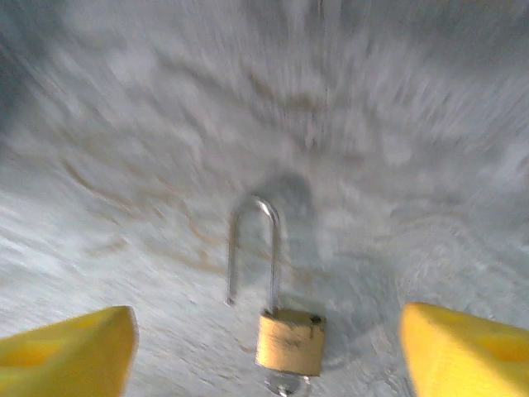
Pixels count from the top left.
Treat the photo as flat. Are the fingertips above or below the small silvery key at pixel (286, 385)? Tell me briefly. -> In the photo, the fingertips are above the small silvery key at pixel (286, 385).
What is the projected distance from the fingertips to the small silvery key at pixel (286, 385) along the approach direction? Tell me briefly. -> Looks like 3.8 cm.
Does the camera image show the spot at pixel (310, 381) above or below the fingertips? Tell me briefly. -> The spot at pixel (310, 381) appears below the fingertips in the camera image.
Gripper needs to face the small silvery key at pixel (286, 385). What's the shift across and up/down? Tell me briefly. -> About 1.0 cm right and 8.5 cm down.
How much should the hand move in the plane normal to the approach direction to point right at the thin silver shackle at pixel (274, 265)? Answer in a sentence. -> Move the gripper 0.4 cm right and 2.3 cm down.
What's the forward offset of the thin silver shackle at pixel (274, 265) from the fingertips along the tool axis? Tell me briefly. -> Estimated 5.7 cm.
